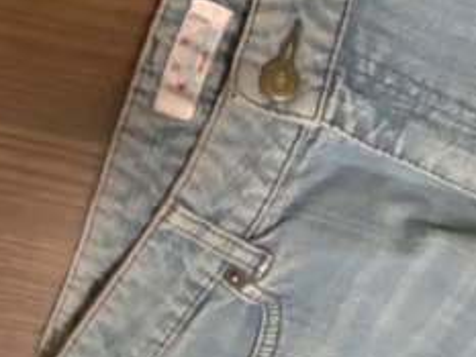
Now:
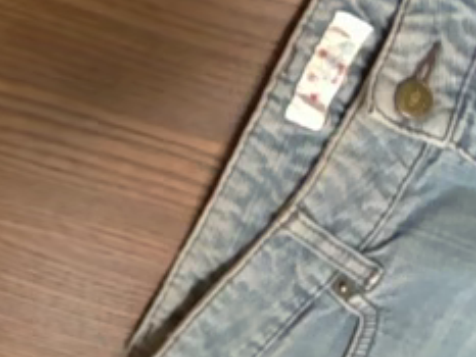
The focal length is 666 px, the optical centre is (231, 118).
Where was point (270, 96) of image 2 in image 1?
[136, 90]
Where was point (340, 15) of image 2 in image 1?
[196, 1]
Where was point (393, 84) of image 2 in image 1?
[257, 67]
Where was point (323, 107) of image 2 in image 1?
[193, 96]
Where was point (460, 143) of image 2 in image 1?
[334, 121]
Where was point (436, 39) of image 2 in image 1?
[295, 17]
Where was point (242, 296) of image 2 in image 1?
[134, 294]
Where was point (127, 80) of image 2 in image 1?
out of view
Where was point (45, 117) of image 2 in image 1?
out of view
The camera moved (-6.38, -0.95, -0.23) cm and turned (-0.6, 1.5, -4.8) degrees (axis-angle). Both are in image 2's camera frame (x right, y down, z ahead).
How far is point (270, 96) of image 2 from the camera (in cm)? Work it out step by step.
In image 1: (136, 90)
Lens distortion: small
With the camera's turn undone = (136, 90) rotated by (0.6, -1.5, 4.8) degrees = (121, 74)
Disparity in x = 121 - 270 = -149 px
Pixels from centre = 121 - 231 = -110 px
Depth = (focal length * move right - pixels from centre * move ahead) / disparity = (666 * (-6.38) - (-110) * (-0.23)) / (-149) = (-4249.08 - 25.3) / (-149) = -4274.38 / (-149) = 28.7 cm
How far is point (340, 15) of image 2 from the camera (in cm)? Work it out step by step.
In image 1: (196, 1)
Lens distortion: small
With the camera's turn undone = (196, 1) rotated by (0.6, -1.5, 4.8) degrees = (189, -10)
Disparity in x = 189 - 340 = -151 px
Pixels from centre = 189 - 231 = -42 px
Depth = (focal length * move right - pixels from centre * move ahead) / disparity = (666 * (-6.38) - (-42) * (-0.23)) / (-151) = (-4249.08 - 9.66) / (-151) = -4258.74 / (-151) = 28.2 cm
